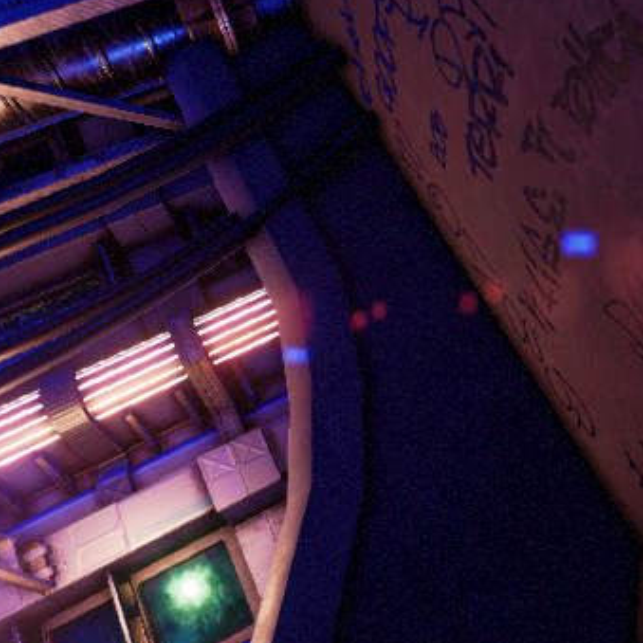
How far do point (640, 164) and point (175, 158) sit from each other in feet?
14.0

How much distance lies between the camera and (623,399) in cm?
357

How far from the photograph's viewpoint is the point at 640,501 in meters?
4.00

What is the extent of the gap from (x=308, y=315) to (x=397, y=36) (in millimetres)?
2310

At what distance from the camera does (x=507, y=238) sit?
4.18 m

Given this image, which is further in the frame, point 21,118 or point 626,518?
point 21,118

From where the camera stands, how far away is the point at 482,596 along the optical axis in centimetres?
438

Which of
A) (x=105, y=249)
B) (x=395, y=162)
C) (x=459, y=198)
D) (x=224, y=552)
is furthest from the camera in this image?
(x=105, y=249)

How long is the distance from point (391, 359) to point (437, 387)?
1.52ft

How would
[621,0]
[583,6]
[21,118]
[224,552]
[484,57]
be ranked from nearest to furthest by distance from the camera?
[621,0], [583,6], [484,57], [21,118], [224,552]

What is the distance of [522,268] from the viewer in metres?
4.17

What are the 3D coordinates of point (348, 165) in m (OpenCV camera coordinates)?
(0.30, -1.56, 6.06)

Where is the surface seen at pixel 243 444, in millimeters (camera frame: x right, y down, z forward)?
(-934, 1585, 8170)

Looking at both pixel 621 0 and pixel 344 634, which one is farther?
pixel 344 634

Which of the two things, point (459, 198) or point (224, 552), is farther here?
point (224, 552)

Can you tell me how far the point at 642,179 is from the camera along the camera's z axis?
2482 mm

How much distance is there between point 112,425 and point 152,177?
4128 mm

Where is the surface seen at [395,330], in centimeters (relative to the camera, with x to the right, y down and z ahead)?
(68, 8, 530)

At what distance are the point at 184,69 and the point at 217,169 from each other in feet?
4.12

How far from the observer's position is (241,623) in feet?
26.7

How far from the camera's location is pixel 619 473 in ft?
13.5

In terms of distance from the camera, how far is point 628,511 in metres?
4.27

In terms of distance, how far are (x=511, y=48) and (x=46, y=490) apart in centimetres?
834
